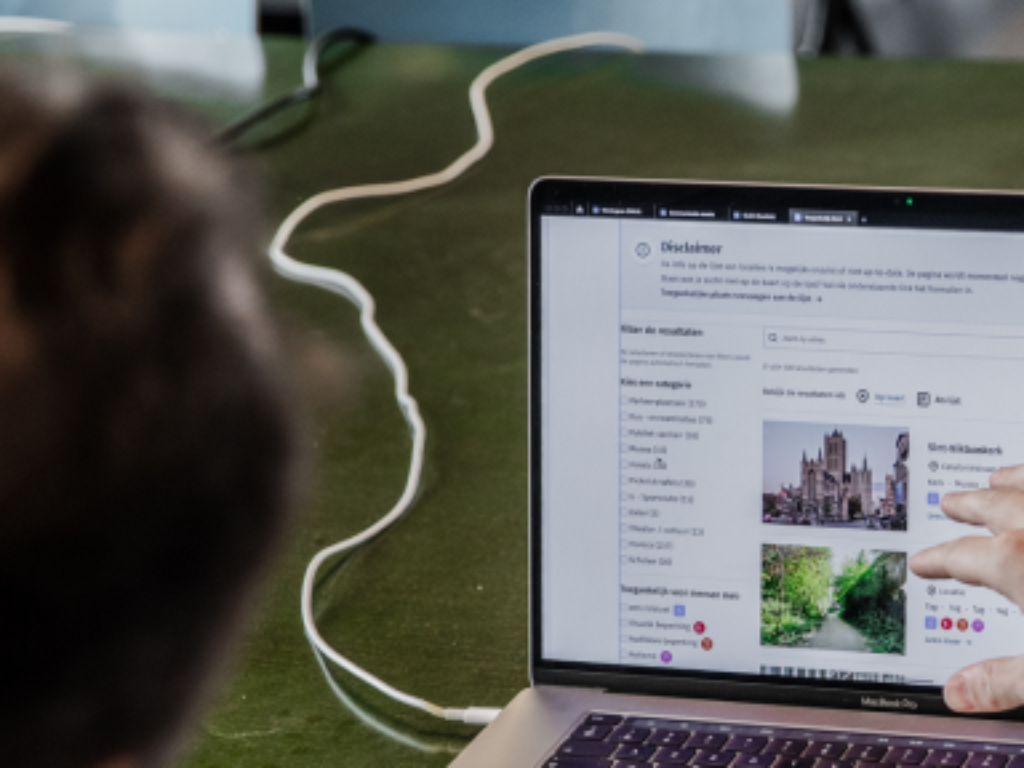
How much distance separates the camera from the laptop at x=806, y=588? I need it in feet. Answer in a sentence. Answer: The distance between the lens and the laptop at x=806, y=588 is 5.4 feet.
